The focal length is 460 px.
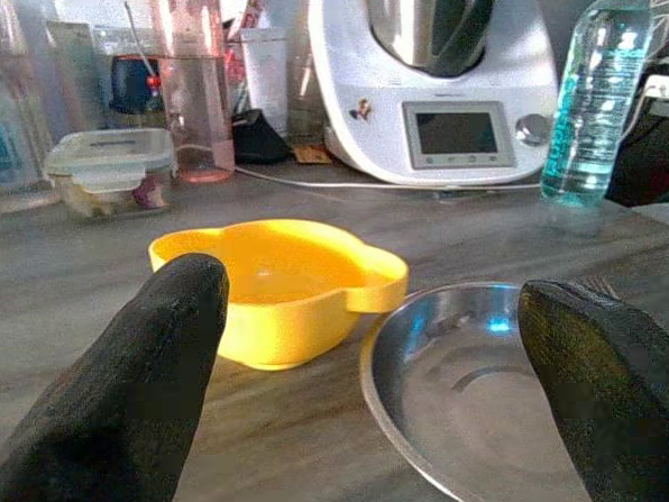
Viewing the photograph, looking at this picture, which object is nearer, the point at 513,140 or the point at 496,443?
the point at 496,443

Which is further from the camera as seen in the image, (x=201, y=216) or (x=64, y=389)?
(x=201, y=216)

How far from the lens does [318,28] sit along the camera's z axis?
534mm

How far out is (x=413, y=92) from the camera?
1.731ft

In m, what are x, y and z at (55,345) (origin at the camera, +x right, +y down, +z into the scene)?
(-0.166, 0.056, 0.273)

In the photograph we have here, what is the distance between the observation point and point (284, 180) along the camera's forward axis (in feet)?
1.815

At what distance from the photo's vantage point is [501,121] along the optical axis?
53.0cm

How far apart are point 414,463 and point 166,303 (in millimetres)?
127

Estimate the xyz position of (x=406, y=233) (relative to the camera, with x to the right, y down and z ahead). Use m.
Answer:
(0.068, -0.017, 0.424)

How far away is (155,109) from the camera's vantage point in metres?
0.596

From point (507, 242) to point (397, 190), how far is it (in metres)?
0.164

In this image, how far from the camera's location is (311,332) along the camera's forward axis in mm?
224

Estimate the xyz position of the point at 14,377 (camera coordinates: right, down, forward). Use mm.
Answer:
(-172, 68, 247)

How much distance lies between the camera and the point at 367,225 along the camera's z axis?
1.447 ft

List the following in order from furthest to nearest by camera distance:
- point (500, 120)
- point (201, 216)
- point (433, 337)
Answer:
point (500, 120) > point (201, 216) > point (433, 337)

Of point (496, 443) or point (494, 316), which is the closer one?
point (496, 443)

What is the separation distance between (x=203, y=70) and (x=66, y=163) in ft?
0.630

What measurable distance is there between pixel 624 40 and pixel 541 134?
12.0 cm

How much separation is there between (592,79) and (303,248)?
0.351 metres

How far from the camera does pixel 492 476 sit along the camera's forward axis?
0.618 feet

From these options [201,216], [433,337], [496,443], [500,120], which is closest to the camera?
[496,443]

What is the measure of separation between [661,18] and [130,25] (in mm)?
756

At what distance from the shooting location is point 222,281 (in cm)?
9.7
